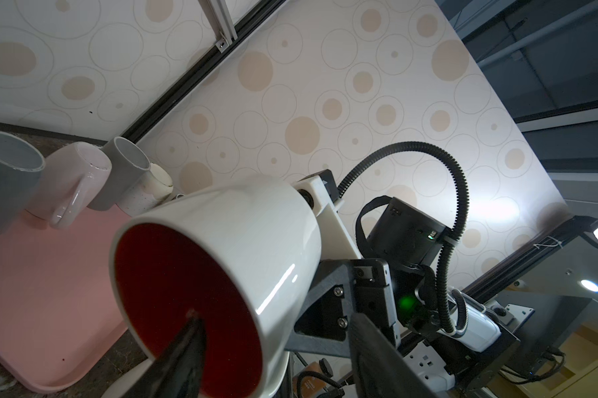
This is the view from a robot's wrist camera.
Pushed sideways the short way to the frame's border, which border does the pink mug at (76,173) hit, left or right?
Left.
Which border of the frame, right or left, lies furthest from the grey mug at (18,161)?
Right.
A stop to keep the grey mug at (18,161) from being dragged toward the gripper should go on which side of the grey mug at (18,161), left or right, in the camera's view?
Right.
